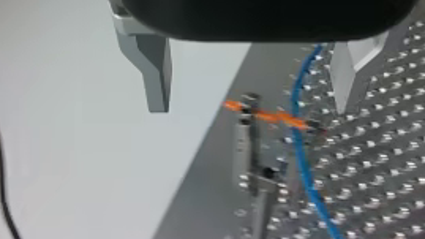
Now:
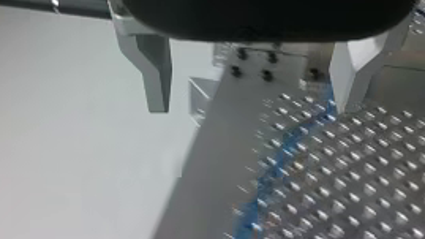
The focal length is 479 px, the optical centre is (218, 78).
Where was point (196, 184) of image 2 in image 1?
[255, 69]
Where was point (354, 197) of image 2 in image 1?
[382, 90]
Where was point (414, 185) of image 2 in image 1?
out of view
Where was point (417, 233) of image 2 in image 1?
out of view
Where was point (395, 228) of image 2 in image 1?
[411, 115]
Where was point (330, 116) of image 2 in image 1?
hidden
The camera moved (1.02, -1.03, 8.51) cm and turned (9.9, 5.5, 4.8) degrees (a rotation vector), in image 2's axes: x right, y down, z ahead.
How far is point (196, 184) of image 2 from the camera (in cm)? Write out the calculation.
Match in image 1: (255, 69)
Lens distortion: small
Without the rotation = (255, 69) rotated by (-9.9, -5.5, -4.8) degrees = (212, 151)
Parallax in y = 151 − 184 = -33 px
Pixels from centre = 151 − 78 = 73 px
Depth = (focal length × move down − pixels from centre × move ahead) / parallax = (479 × (-1.03) − 73 × 8.51) / (-33) = (-493.37 − 621.23) / (-33) = -1114.6 / (-33) = 33.8 cm
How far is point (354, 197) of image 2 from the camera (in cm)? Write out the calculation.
Match in image 1: (382, 90)
Lens distortion: small
Without the rotation = (382, 90) rotated by (-9.9, -5.5, -4.8) degrees = (338, 161)
Parallax in y = 161 − 197 = -36 px
Pixels from centre = 161 − 78 = 83 px
Depth = (focal length × move down − pixels from centre × move ahead) / parallax = (479 × (-1.03) − 83 × 8.51) / (-36) = (-493.37 − 706.33) / (-36) = -1199.7 / (-36) = 33.3 cm
